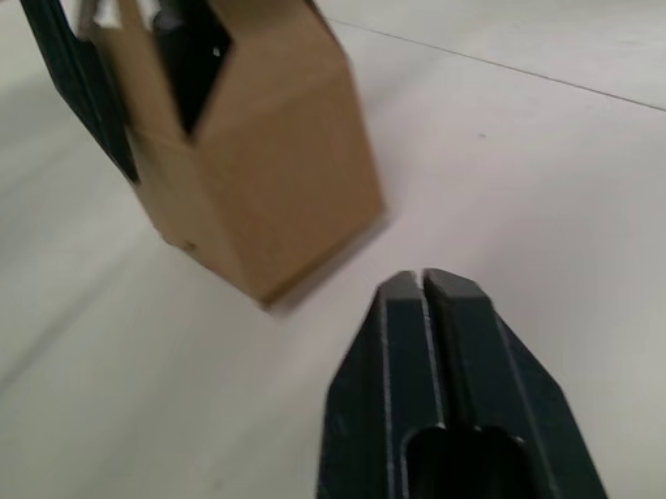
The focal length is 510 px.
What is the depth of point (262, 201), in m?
0.176
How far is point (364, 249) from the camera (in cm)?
21.1
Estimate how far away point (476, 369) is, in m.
0.066
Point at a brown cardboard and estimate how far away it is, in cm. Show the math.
Pixel: (266, 188)
Opposite edges: (132, 140), (354, 88)
Span in the image = √((354 − 132)² + (140 − 88)²) = 228 px
Physical span ≈ 8.2 cm
Depth = focal length × physical span ÷ span in the image = 510 × 8.2 ÷ 228 = 18.3 cm
